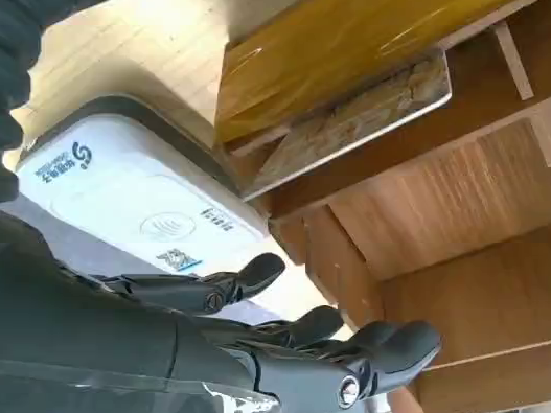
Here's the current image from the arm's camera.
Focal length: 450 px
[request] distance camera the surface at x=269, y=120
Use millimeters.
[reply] Maybe 165 mm.
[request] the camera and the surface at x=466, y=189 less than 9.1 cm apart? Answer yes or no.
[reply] No
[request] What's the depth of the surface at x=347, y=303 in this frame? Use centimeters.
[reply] About 21.0 cm.
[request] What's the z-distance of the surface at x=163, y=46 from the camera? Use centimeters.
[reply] Maybe 21.2 cm.
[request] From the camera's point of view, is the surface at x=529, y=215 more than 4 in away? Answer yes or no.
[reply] Yes
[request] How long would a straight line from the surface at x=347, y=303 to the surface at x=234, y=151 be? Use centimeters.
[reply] approx 9.2 cm
